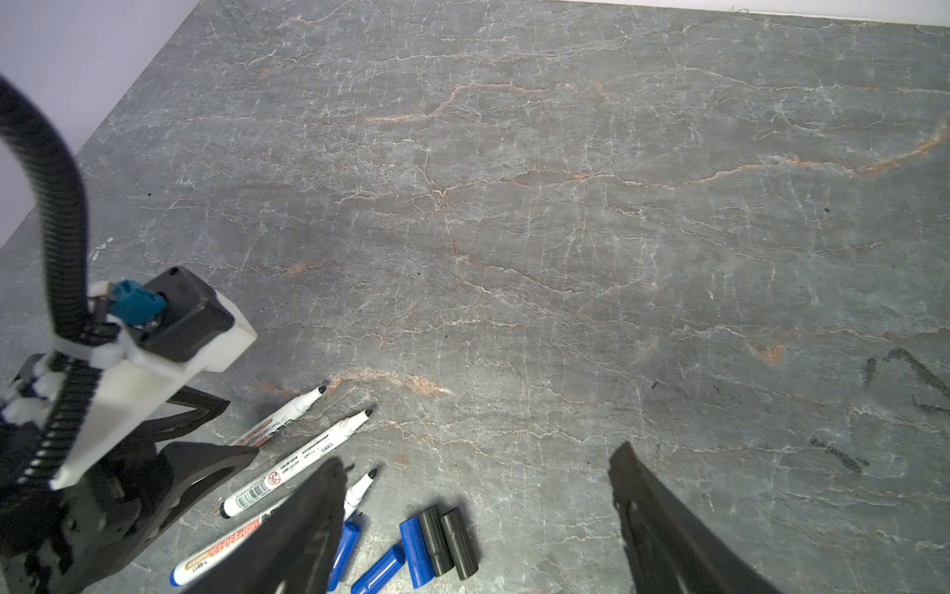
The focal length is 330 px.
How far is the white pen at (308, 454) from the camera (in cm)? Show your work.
Physical size: about 12.4 cm
Edges: (221, 513), (371, 412)
Size in the image = sqrt((371 - 221)^2 + (513 - 412)^2) = 181 px
Depth = focal length * physical size / size in the image = 330 * 12.4 / 181 = 22.6 cm
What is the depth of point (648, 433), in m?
0.218
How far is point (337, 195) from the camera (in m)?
0.333
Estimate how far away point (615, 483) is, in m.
0.095
